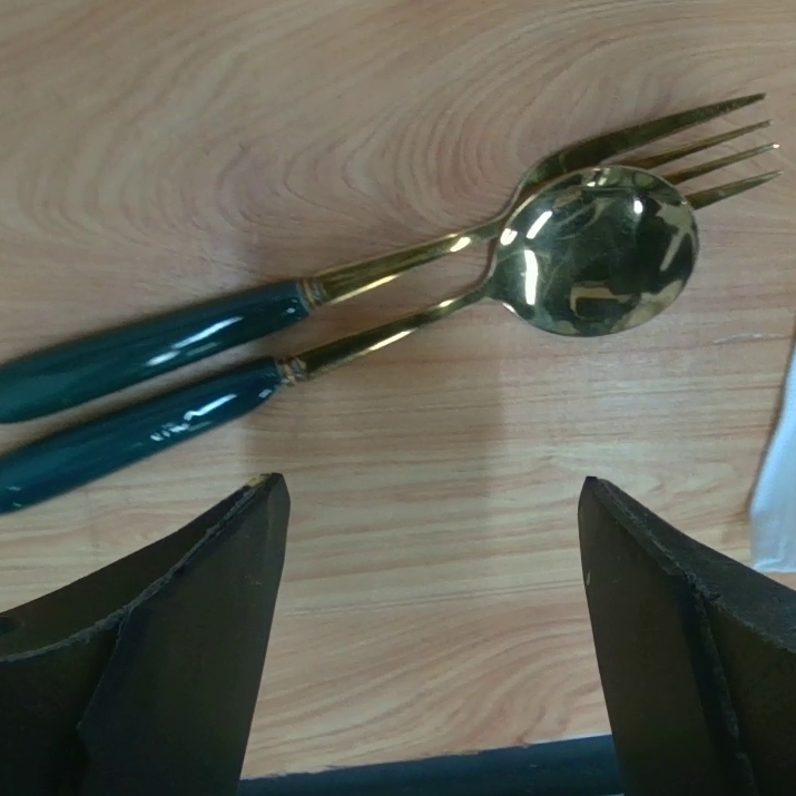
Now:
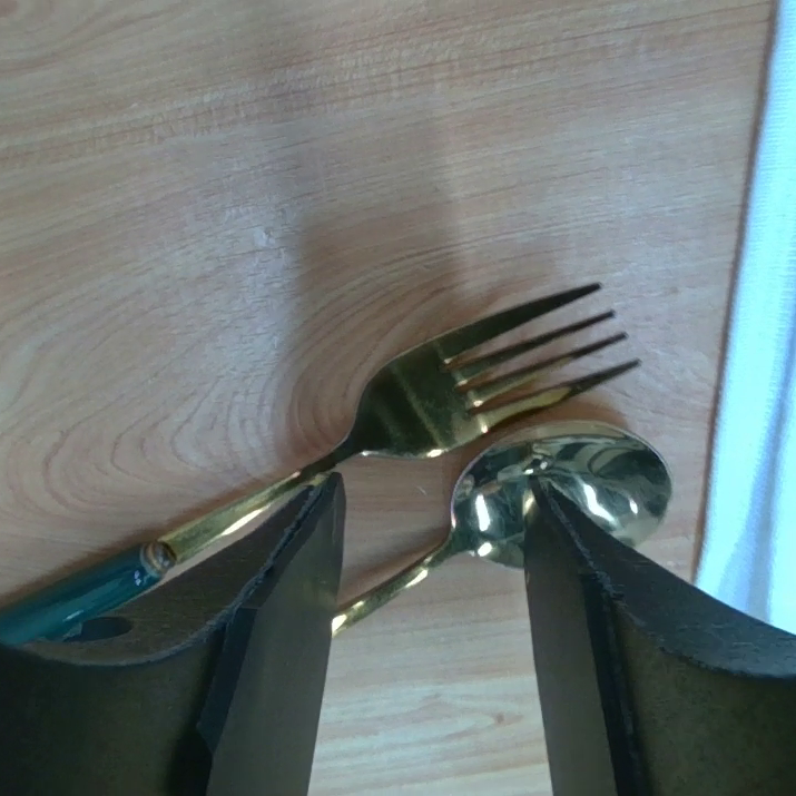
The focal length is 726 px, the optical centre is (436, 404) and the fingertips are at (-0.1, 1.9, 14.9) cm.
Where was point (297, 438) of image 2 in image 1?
[459, 174]
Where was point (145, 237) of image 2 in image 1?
out of view
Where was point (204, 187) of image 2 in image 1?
out of view
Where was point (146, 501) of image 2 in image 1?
[310, 225]
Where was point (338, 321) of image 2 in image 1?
[512, 61]
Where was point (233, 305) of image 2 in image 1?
[423, 35]
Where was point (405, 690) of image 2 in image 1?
[521, 450]
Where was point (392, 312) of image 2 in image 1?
[561, 58]
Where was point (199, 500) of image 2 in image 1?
[360, 229]
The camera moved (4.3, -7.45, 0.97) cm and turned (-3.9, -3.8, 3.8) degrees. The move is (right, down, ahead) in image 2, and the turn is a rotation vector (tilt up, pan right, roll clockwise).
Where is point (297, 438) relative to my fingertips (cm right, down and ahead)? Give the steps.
Same point in image 1: (459, 174)
Lens distortion: small
With the camera's turn undone = (459, 174) rotated by (3.9, 3.8, -3.8) degrees = (491, 115)
Parallax in y = 115 − 438 = -323 px
Pixels from centre = 115 − 404 = -289 px
Depth = (focal length × move down − pixels from centre × move ahead) ÷ parallax = (726 × (-7.45) − (-289) × 0.97) ÷ (-323) = (-5408.7 − (-280.33)) ÷ (-323) = -5128.37 ÷ (-323) = 15.9 cm
Right of the camera = (x − centre x) × depth ÷ focal length = (297 − 436) × 15.9 ÷ 726 = -3.0 cm
Down from the camera = (y − centre y) × depth ÷ focal length = (438 − 404) × 15.9 ÷ 726 = 0.7 cm
From the fingertips = (right, down, depth) − fingertips = (-3.0, 0.7, 15.9) − (-0.1, 1.9, 14.9) = (-2.9, -1.2, 1.0) cm
If I closed now, would that point be between the fingertips? maybe
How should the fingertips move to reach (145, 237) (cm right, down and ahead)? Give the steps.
Same point in image 1: out of view, so can't triangulate
Depth by eye ≈ 14.3 cm
Right of the camera = (x − centre x) × depth ÷ focal length = (145 − 436) × 14.3 ÷ 726 = -5.7 cm
Down from the camera = (y − centre y) × depth ÷ focal length = (237 − 404) × 14.3 ÷ 726 = -3.3 cm
From the fingertips = (right, down, depth) − fingertips = (-5.7, -3.3, 14.3) − (-0.1, 1.9, 14.9) = (-5.6, -5.2, -0.6) cm
If I closed now, would that point be between the fingertips? no
